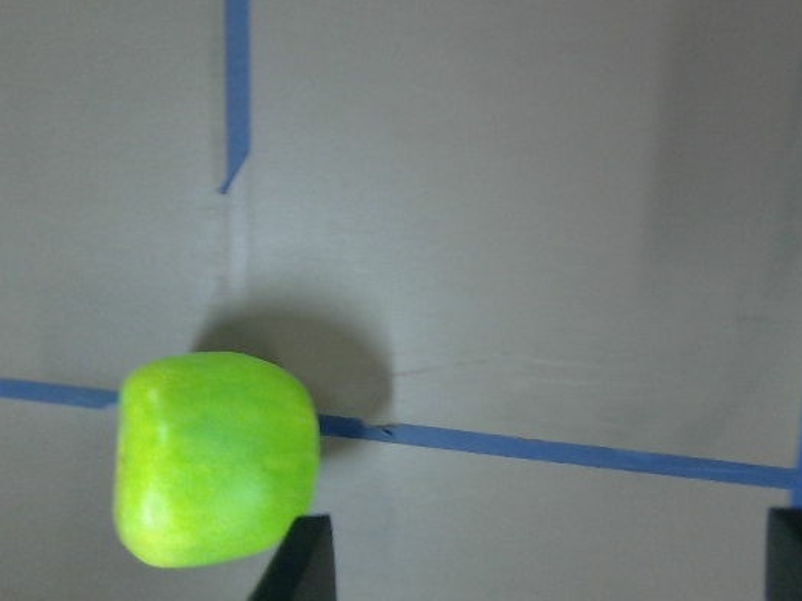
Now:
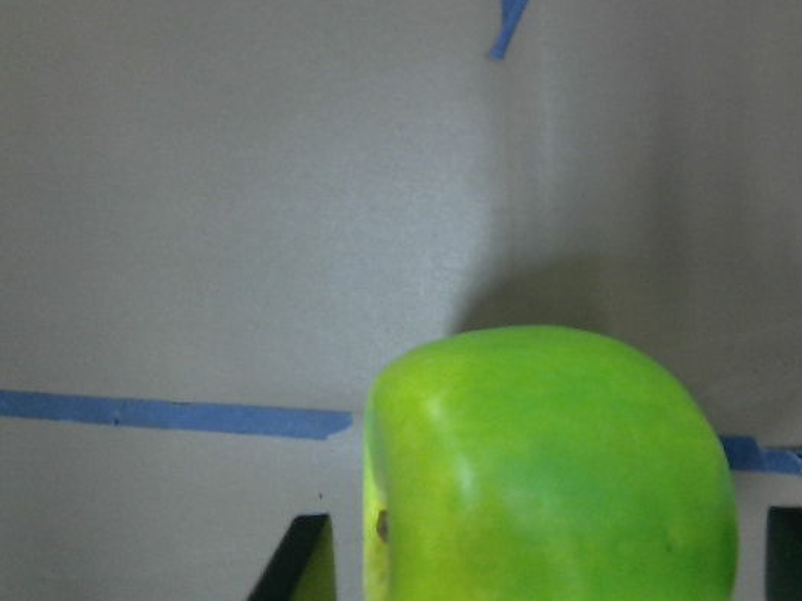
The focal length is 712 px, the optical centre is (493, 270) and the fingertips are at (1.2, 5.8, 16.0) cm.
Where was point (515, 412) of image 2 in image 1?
[192, 400]
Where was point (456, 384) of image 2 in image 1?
[165, 384]
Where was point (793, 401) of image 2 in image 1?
[382, 400]
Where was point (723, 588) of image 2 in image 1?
[297, 491]
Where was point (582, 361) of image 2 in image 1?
[237, 375]
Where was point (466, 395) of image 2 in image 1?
[168, 389]
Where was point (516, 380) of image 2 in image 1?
[197, 383]
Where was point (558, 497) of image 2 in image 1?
[207, 442]
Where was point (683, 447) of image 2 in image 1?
[285, 421]
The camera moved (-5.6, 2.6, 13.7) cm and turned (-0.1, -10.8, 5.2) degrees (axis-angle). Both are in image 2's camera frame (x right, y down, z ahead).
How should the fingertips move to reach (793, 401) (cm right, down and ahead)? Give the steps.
In image 1: (382, 400)
Lens distortion: small
Corrected for the turn = (382, 400) rotated by (0.1, 10.8, -5.2) degrees = (529, 401)
Shift in x = 529 - 793 = -264 px
Pixels from centre = 529 - 493 = 36 px
Depth = (focal length × move right - pixels from centre × move ahead) / shift = (712 × (-5.6) - 36 × 13.7) / (-264) = (-3987.2 - 493.2) / (-264) = -4480.4 / (-264) = 17.0 cm
Right of the camera = (x - centre x) × depth / focal length = (793 - 493) × 17.0 / 712 = 7.2 cm
Down from the camera = (y - centre y) × depth / focal length = (401 - 270) × 17.0 / 712 = 3.1 cm
From the fingertips = (right, down, depth) - fingertips = (7.2, 3.1, 17.0) - (1.2, 5.8, 16.0) = (6.0, -2.7, 1.0) cm
Between the fingers? no
